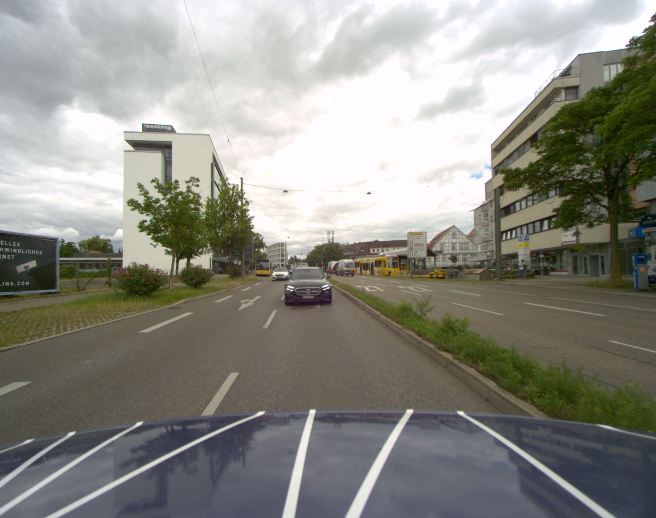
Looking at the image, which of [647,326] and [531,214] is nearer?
[647,326]

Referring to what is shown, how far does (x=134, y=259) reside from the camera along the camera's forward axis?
4518 centimetres

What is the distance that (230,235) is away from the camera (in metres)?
24.7

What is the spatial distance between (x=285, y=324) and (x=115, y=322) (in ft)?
18.0

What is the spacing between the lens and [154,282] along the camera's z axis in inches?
502

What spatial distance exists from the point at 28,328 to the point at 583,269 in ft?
150

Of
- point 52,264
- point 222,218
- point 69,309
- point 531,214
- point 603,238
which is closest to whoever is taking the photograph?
point 69,309

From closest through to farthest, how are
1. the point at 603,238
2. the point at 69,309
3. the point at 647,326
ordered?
the point at 647,326, the point at 69,309, the point at 603,238

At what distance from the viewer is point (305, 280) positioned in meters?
13.6

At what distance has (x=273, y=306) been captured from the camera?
11.9 metres

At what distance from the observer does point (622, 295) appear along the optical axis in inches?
562

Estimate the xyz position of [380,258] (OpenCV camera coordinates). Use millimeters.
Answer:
(8593, -55, 48928)

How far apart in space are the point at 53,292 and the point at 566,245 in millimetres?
46066

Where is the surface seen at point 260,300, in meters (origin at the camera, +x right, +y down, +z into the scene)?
(-3.35, 2.06, 13.88)

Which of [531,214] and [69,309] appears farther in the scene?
[531,214]

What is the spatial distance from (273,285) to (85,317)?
15358 mm

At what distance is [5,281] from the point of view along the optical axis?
11837 mm

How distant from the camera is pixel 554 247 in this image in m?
36.7

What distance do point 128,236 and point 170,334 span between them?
47.8m

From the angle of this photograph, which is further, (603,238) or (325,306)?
(603,238)

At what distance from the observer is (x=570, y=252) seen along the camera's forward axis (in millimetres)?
36445

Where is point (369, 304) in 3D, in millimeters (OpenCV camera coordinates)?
(1364, 1568, 9971)

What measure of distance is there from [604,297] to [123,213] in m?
56.4
